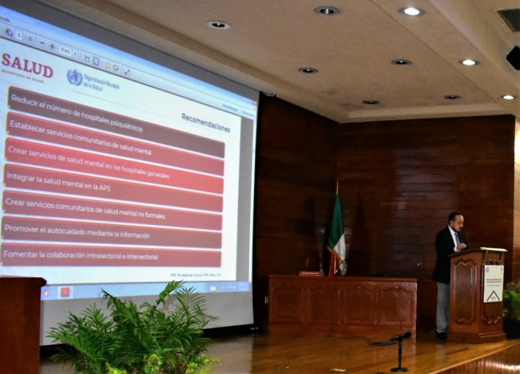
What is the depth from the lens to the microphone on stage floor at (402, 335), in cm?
497.3
